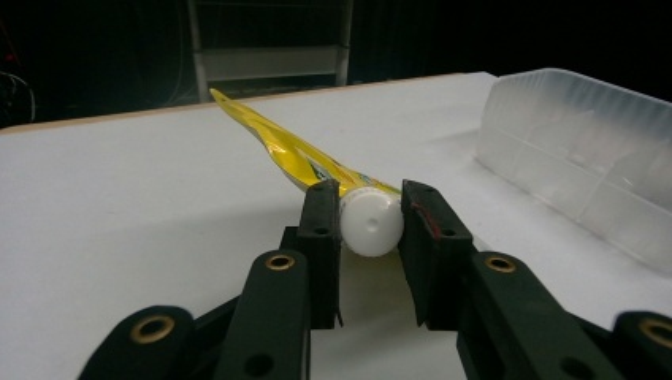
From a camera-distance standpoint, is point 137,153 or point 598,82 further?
point 598,82

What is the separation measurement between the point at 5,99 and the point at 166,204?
1.60 m

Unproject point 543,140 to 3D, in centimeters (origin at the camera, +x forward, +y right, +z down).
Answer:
(37.7, 22.8, -5.6)

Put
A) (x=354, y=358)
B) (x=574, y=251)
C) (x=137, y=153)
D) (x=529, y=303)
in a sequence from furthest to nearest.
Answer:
(x=137, y=153) > (x=574, y=251) > (x=354, y=358) > (x=529, y=303)

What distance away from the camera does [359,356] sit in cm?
20.6

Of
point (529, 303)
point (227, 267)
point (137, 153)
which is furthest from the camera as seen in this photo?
point (137, 153)

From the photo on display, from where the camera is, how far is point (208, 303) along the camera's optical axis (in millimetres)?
225

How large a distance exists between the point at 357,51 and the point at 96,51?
1.24 m

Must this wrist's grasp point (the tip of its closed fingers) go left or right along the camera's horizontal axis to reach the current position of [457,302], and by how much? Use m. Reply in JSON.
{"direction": "right", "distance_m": 0.018}

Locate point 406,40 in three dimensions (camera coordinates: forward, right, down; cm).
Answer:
(198.2, 40.5, -86.8)

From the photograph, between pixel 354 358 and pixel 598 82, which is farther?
pixel 598 82

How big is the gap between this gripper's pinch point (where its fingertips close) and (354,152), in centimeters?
28.8

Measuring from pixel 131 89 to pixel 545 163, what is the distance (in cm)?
169.9

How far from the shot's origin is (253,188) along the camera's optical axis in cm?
32.5

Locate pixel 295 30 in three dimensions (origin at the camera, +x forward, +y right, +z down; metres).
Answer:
(1.718, -0.204, -0.800)

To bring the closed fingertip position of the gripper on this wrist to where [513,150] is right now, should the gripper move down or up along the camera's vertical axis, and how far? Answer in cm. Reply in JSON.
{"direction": "up", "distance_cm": 5.0}

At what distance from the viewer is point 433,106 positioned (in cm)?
52.9

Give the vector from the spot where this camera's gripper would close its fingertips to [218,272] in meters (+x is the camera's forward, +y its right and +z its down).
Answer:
(0.133, -0.095, 0.051)

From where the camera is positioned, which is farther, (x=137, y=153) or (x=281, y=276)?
(x=137, y=153)

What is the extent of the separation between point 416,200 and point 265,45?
179.4cm

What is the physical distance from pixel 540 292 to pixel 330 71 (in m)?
1.97

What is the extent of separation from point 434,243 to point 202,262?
217 millimetres

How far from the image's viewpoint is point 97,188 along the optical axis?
305 millimetres

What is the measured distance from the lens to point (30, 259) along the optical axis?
23.9 cm

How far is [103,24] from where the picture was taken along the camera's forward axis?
4.517 ft

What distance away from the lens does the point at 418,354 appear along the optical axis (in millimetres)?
211

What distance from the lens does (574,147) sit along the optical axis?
0.42 m
